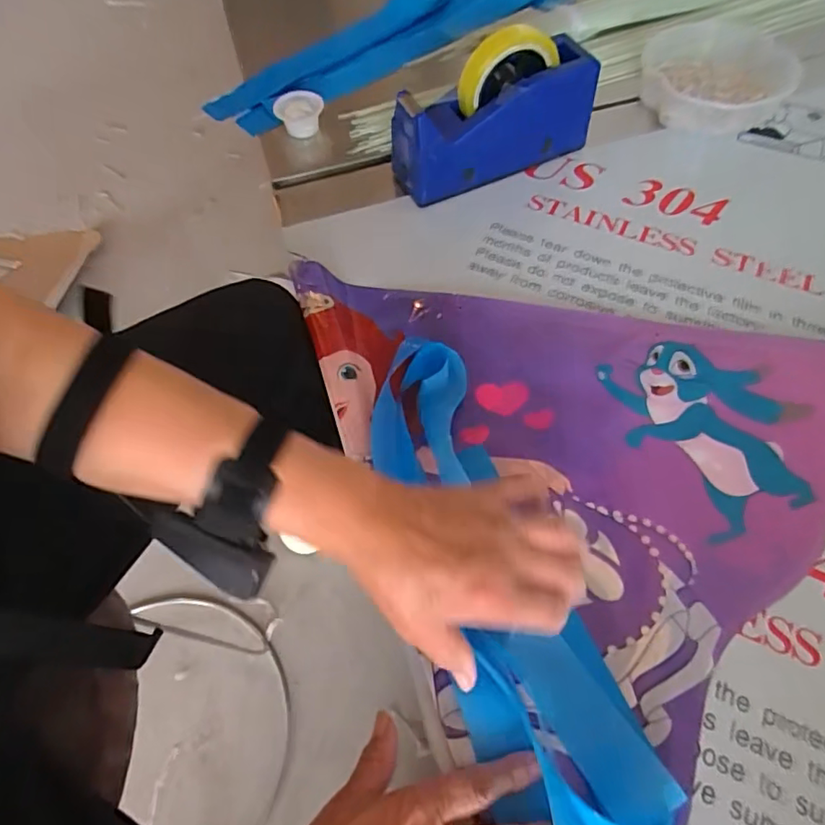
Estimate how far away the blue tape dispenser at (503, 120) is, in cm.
55.5
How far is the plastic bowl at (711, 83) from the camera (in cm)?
62.4
